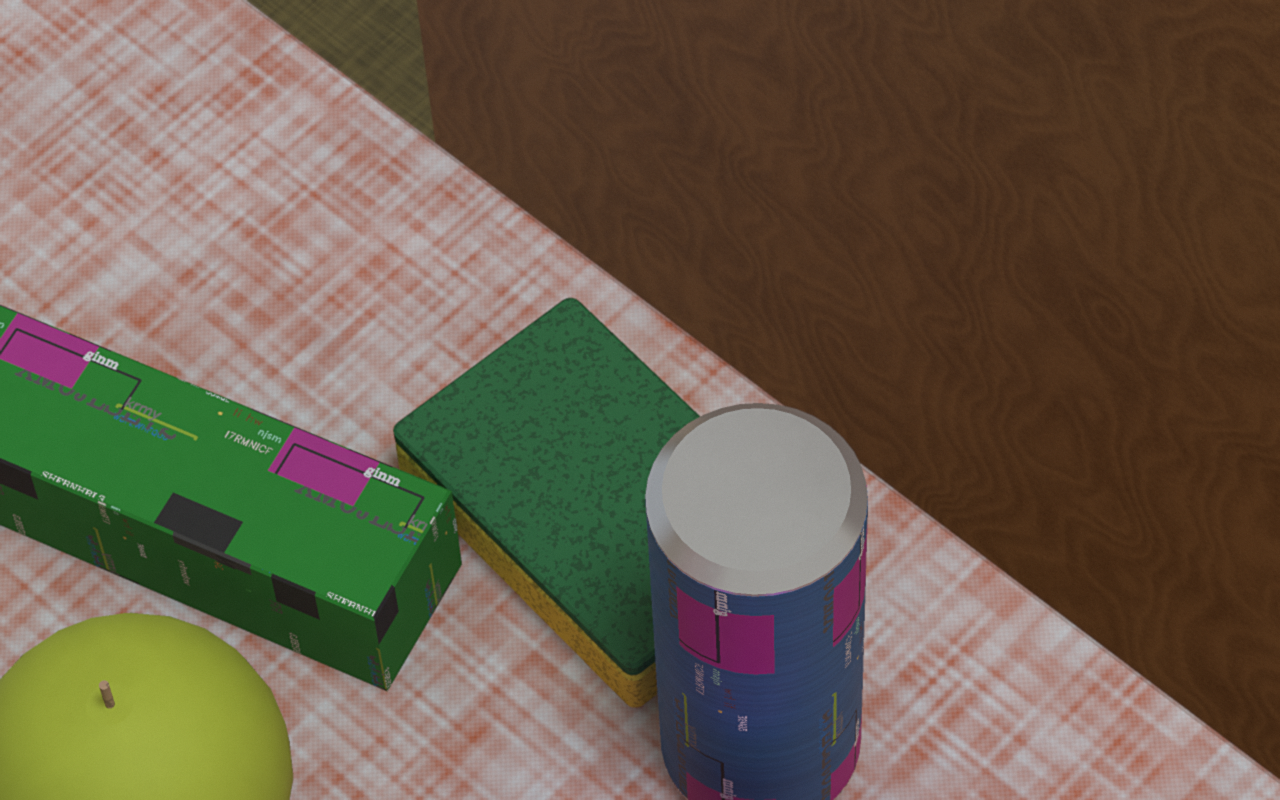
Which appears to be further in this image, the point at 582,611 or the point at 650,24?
the point at 650,24

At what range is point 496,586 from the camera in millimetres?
1099

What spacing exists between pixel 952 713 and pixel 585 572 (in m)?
0.105

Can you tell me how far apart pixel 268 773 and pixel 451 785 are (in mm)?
71

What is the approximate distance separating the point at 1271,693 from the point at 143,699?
0.492 metres

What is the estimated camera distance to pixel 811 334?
4.679ft

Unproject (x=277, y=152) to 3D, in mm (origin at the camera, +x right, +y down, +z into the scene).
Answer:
(-106, -72, 1178)

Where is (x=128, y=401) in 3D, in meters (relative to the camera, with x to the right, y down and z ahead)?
(-0.138, 0.000, 1.086)

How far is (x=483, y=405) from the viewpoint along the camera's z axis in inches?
43.30

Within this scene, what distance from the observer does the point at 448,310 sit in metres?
1.147

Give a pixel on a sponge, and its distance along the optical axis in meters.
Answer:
(558, 480), 1.087 meters

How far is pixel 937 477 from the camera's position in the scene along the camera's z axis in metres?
1.431

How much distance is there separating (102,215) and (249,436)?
12.1 cm

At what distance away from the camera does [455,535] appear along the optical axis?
108.6 cm

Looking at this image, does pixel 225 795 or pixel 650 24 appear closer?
pixel 225 795

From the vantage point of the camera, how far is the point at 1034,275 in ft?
4.197

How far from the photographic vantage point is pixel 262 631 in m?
1.088
